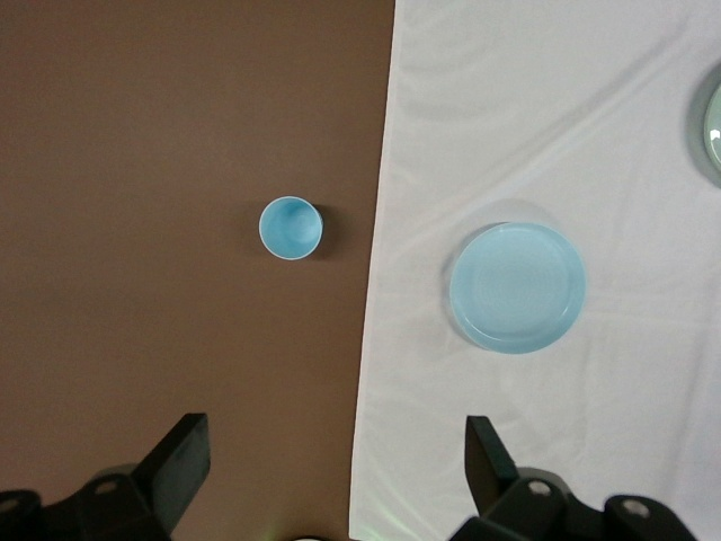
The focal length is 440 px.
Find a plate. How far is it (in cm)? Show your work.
Position in the image: (516, 292)
Endpoints: (450, 288), (585, 288)
Apparent size = 585 - 450 = 135 px
Actual size ~ 18.8 cm
Depth = focal length * actual size / apparent size = 440 * 18.8 / 135 = 61.3 cm
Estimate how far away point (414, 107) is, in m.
0.579
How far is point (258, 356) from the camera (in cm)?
64.4
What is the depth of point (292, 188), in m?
0.603
